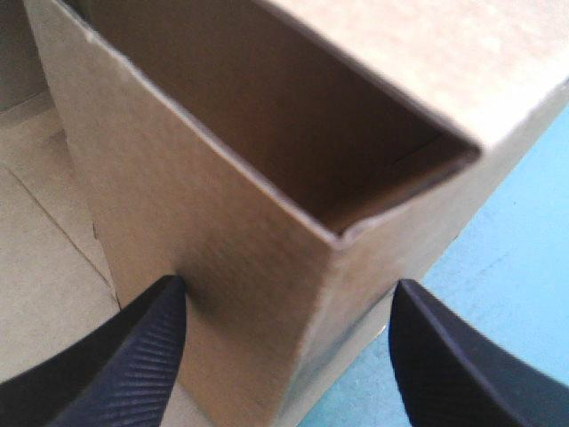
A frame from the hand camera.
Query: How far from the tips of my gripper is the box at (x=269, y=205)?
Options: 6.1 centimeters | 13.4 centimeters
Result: 6.1 centimeters
